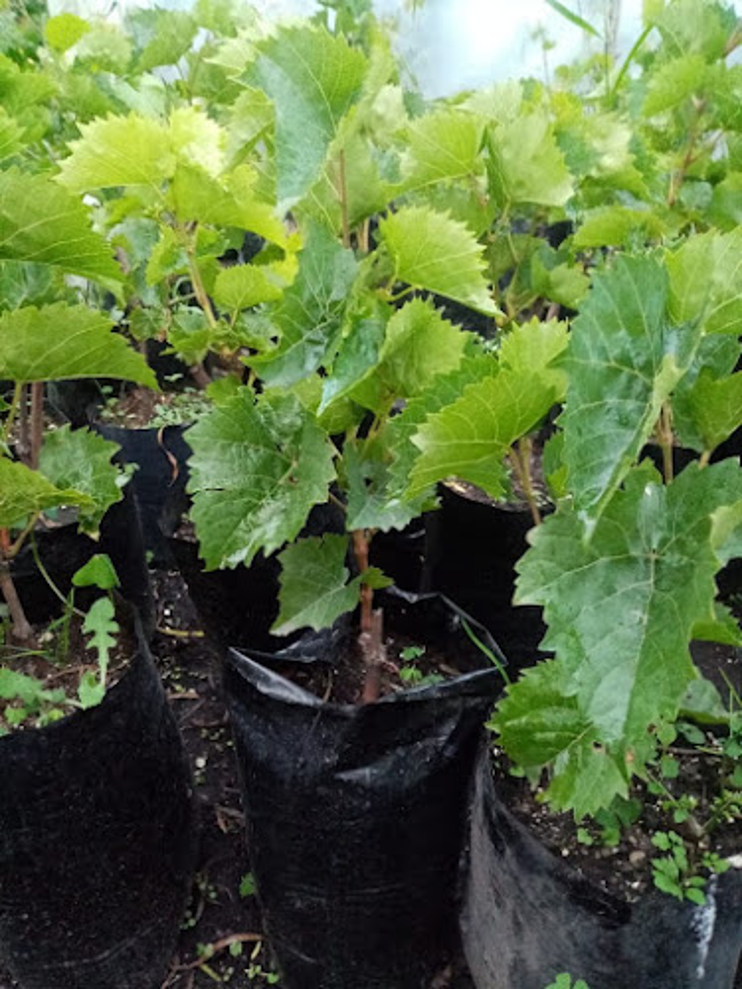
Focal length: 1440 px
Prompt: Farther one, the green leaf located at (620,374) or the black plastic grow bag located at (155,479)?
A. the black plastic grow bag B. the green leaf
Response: A. the black plastic grow bag

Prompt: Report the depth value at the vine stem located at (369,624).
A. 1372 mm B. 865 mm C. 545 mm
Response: B. 865 mm

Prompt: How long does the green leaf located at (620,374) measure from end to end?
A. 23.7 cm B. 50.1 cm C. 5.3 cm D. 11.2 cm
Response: D. 11.2 cm

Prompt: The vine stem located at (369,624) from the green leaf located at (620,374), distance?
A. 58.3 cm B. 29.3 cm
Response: B. 29.3 cm

